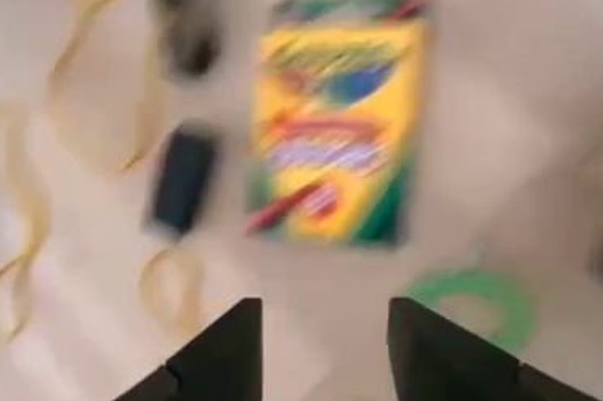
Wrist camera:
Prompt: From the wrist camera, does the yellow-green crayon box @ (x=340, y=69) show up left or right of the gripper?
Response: Right, I think.

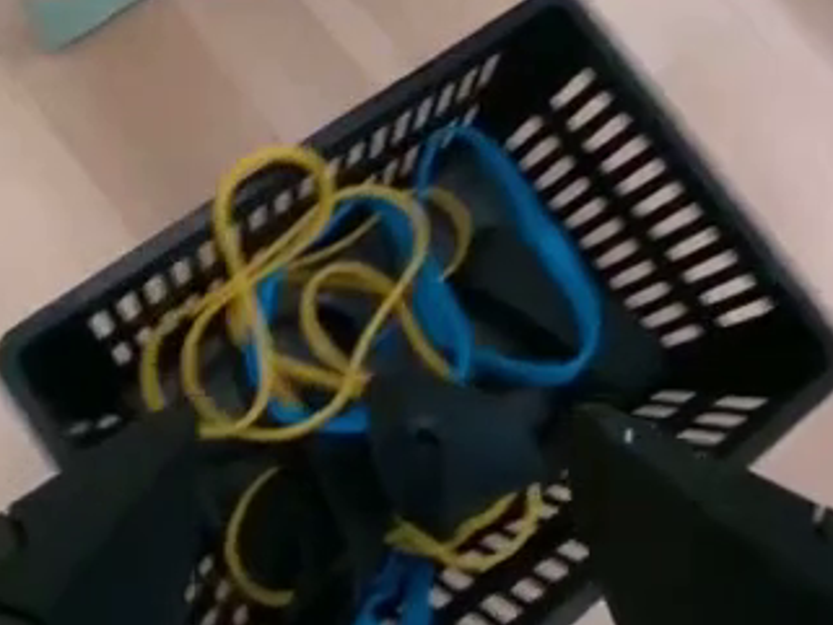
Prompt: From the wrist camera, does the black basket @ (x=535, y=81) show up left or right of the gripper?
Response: Right, I think.

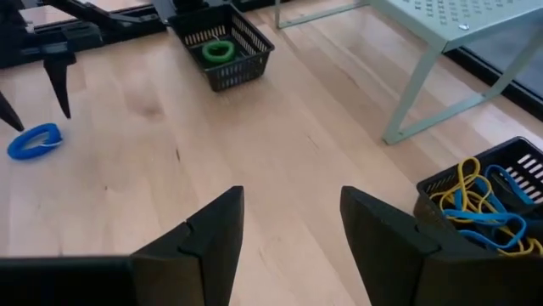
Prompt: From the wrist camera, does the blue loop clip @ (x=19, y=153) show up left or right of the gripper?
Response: Left, I think.

